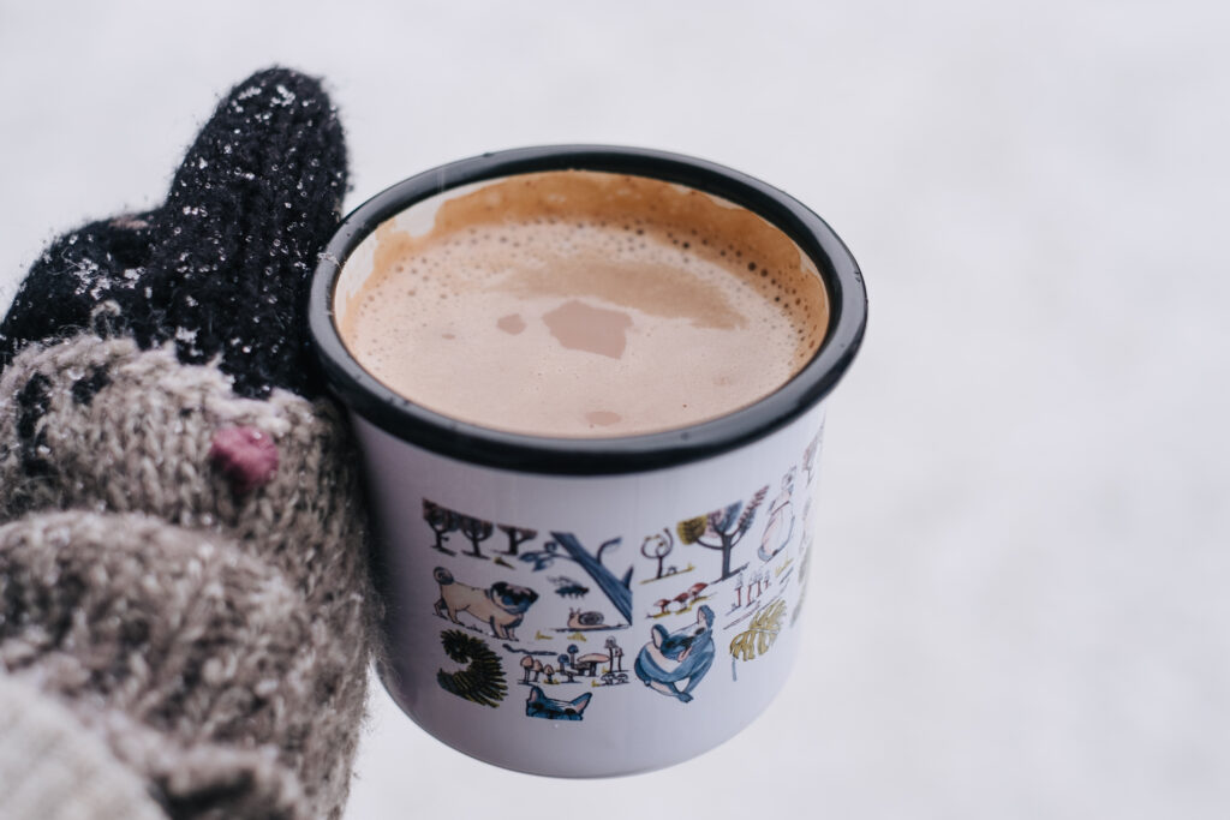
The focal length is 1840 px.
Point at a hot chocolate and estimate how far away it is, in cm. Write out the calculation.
Pixel: (579, 304)
Edge pixels: (336, 304), (827, 307)
Size in the image = √((827 − 336)² + (307 − 304)²) = 491 px
Actual size ≈ 8.2 cm
Distance = focal length × actual size ÷ size in the image = 1840 × 8.2 ÷ 491 = 30.7 cm
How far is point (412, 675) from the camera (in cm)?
29.6
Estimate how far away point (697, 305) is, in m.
0.311
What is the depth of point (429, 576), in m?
0.280
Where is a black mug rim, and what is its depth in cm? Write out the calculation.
Pixel: (593, 450)
Edge pixels: (312, 331), (864, 307)
Size in the image = √((864 − 312)² + (331 − 307)²) = 553 px
Actual size ≈ 8.1 cm
Distance = focal length × actual size ÷ size in the image = 1840 × 8.1 ÷ 553 = 27.0 cm
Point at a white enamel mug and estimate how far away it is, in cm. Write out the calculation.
Pixel: (591, 525)
Edge pixels: (580, 776), (601, 147)
Size in the image = √((601 − 580)² + (776 − 147)²) = 629 px
Actual size ≈ 9.5 cm
Distance = focal length × actual size ÷ size in the image = 1840 × 9.5 ÷ 629 = 27.8 cm
